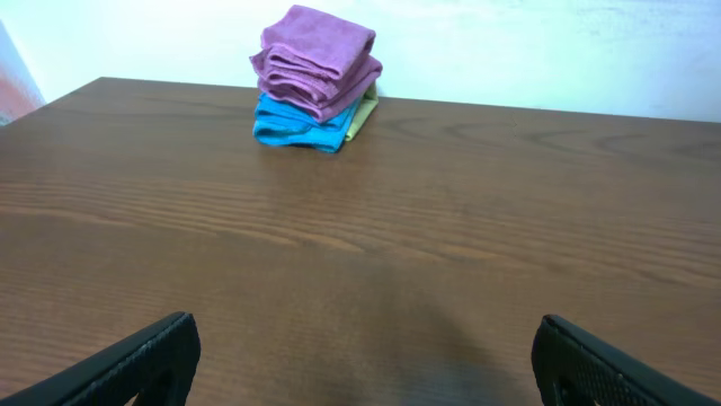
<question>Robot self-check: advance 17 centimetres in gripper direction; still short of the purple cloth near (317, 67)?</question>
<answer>Yes</answer>
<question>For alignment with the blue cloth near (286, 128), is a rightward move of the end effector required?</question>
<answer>No</answer>
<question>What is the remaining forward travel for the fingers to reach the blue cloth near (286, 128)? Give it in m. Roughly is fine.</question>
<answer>0.38 metres</answer>
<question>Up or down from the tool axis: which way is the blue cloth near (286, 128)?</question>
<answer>Down</answer>
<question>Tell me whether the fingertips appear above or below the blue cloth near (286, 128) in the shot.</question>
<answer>Below</answer>
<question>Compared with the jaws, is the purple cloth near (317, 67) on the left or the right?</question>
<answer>Left</answer>
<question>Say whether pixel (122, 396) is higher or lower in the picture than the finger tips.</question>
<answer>Lower</answer>
